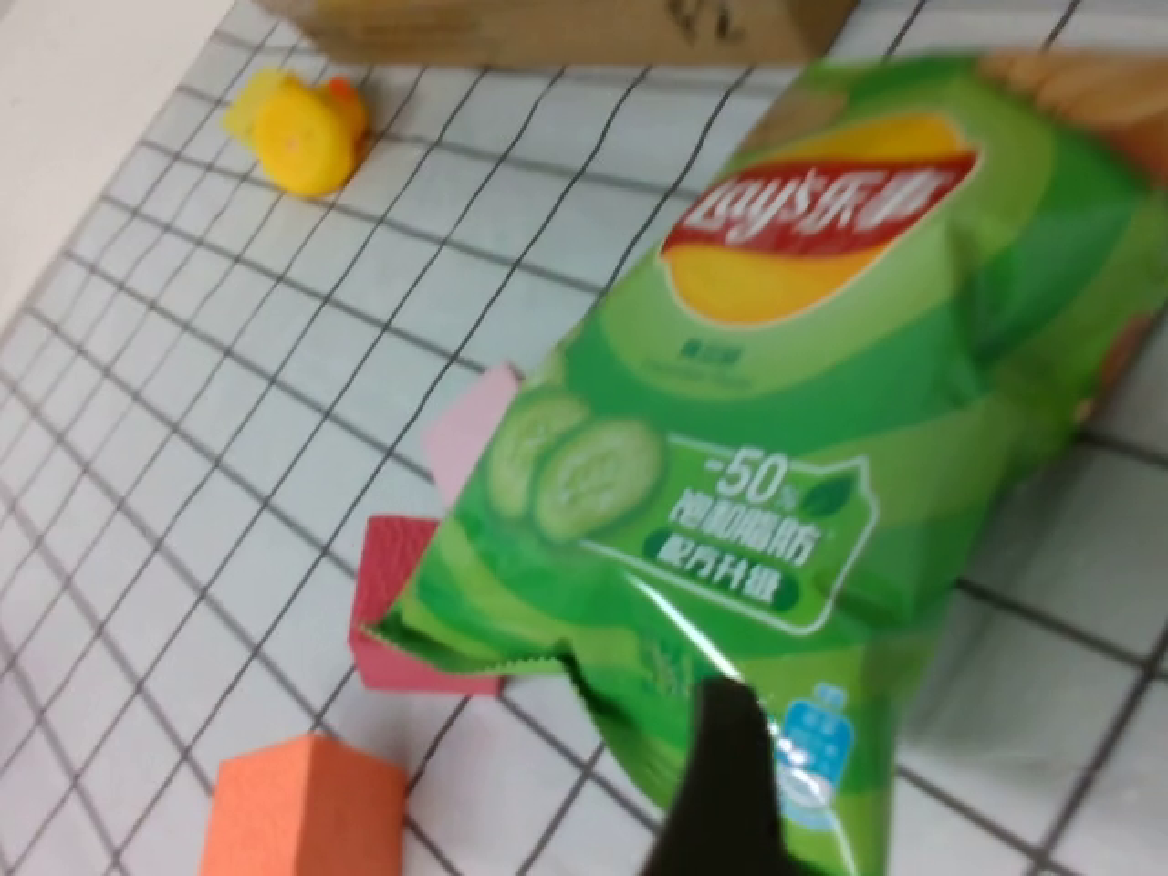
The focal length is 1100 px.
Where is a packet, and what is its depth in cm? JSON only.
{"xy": [743, 482], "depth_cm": 18.9}
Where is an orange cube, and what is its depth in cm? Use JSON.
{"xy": [305, 807], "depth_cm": 26.2}
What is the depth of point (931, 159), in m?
0.213
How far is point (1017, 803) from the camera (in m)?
0.203
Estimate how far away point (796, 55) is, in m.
0.333
